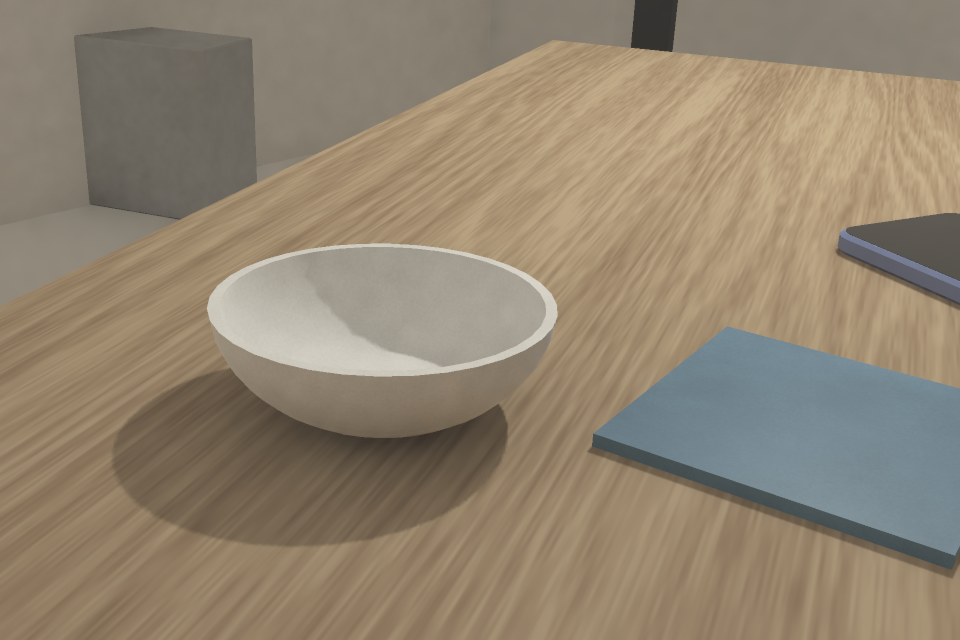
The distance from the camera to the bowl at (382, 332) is 34 centimeters.
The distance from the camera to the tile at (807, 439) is 29 centimeters.
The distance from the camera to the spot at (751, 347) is 35 centimeters.
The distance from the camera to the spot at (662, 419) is 30 centimeters.
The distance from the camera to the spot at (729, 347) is 35 centimeters.
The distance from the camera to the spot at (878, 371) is 33 centimeters.
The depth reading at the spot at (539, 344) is 28 centimeters.
